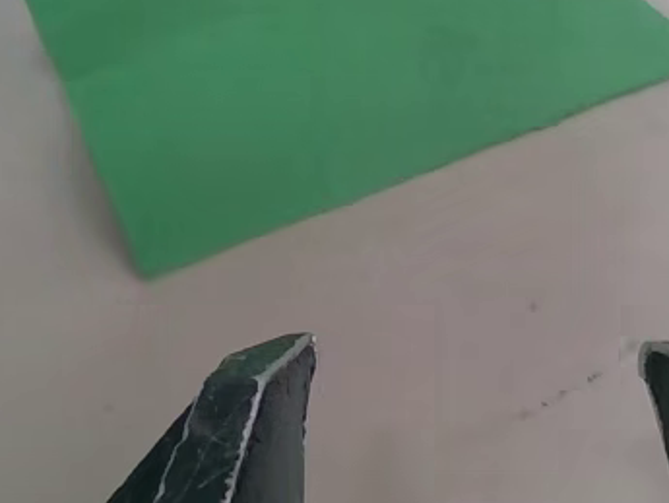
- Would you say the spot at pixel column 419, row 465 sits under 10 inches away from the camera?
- Yes.
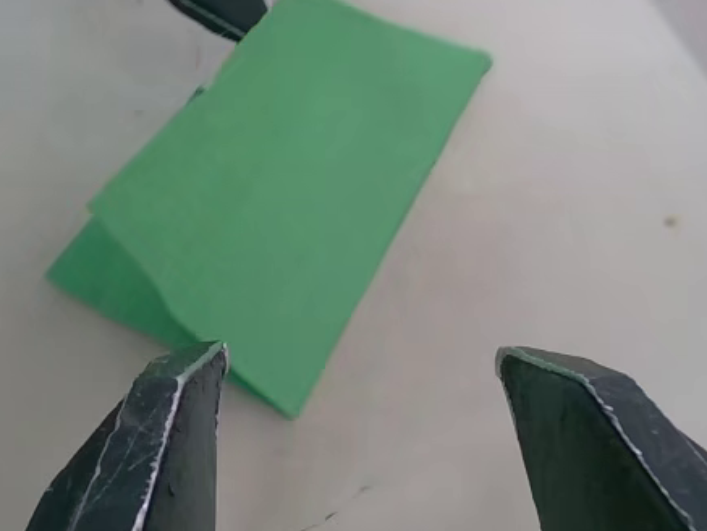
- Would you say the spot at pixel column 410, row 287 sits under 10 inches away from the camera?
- Yes.
